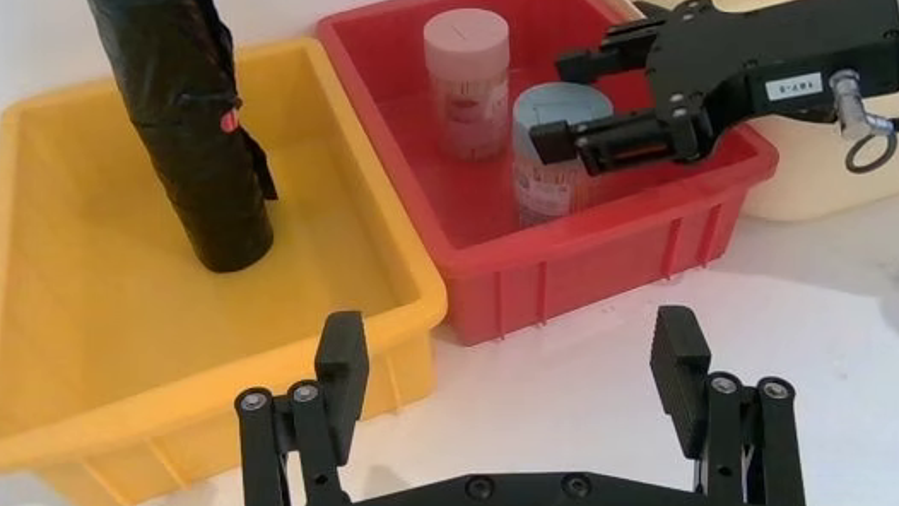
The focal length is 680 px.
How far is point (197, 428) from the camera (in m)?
0.263
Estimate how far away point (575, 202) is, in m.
0.337
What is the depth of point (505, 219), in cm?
40.5
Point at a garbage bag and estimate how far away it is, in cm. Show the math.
Position in the image: (168, 41)
Edges: (133, 123), (237, 87)
Span in pixels = √((237 − 133)² + (123 − 87)²) = 110 px
Real span ≈ 4.9 cm
Depth = focal length × real span ÷ span in pixels = 680 × 4.9 ÷ 110 = 30.3 cm
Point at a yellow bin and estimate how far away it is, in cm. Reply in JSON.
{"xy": [113, 356], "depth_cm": 34.3}
